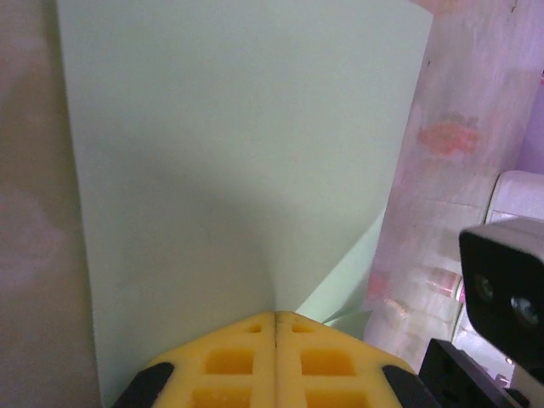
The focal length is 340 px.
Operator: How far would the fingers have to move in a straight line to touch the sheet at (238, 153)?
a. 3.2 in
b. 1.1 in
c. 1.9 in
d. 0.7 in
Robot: c. 1.9 in
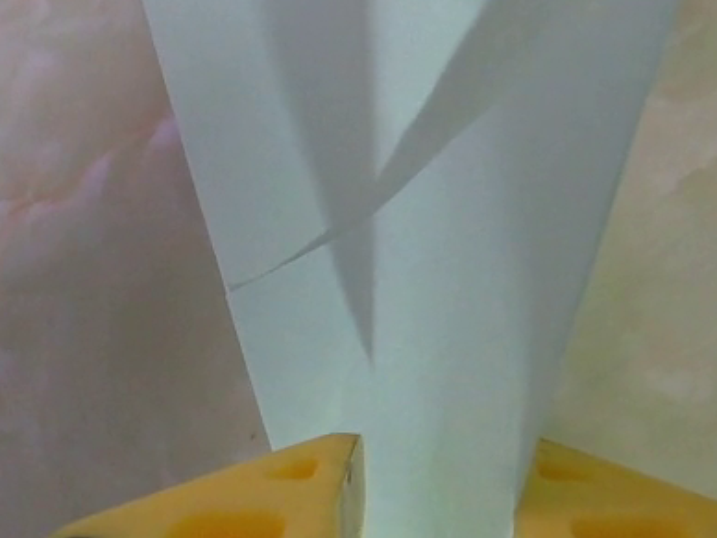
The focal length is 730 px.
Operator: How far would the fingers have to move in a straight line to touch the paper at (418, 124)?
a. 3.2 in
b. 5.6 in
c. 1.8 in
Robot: c. 1.8 in
